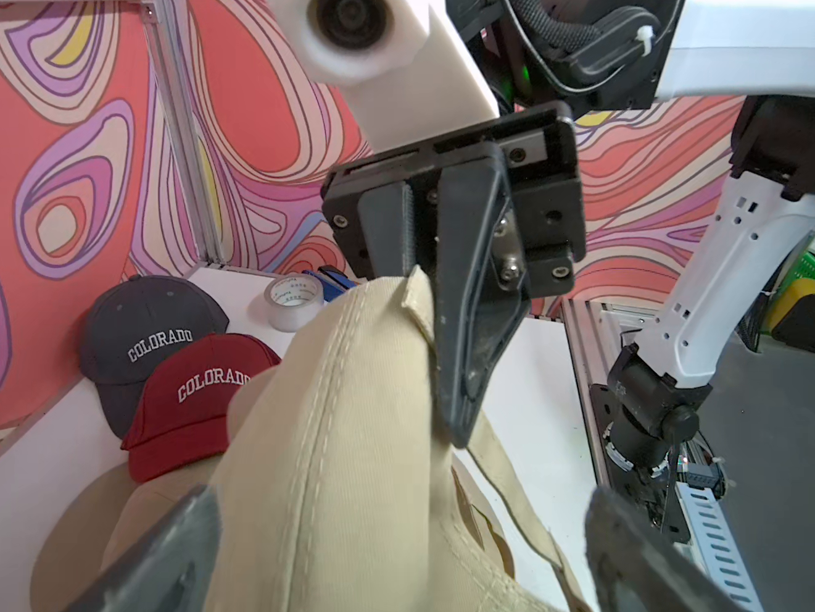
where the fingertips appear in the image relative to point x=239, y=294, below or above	below
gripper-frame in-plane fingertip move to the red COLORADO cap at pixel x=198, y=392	left: 0.223 m / down: 0.234 m
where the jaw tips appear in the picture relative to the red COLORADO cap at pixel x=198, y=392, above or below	below
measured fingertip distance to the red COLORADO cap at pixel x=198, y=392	0.441 m
